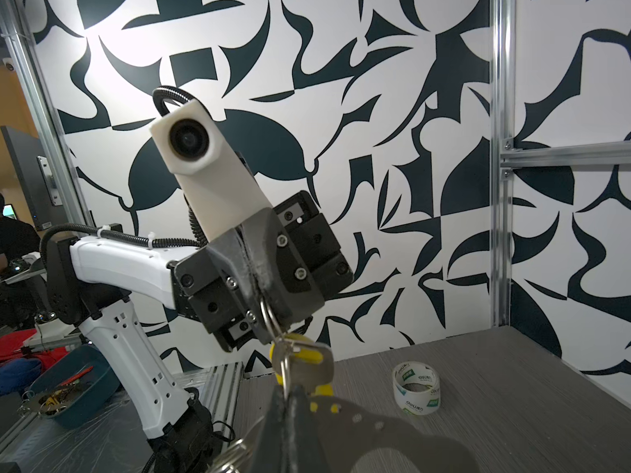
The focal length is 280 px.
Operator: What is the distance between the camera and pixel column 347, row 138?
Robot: roughly 67.8 centimetres
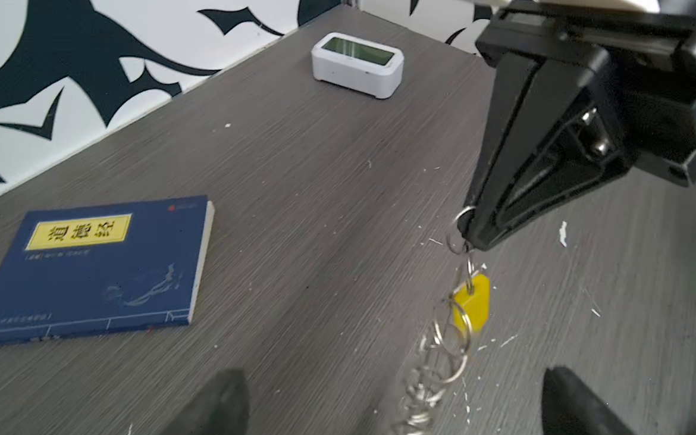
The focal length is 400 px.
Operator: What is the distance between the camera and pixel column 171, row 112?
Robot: roughly 59.3 centimetres
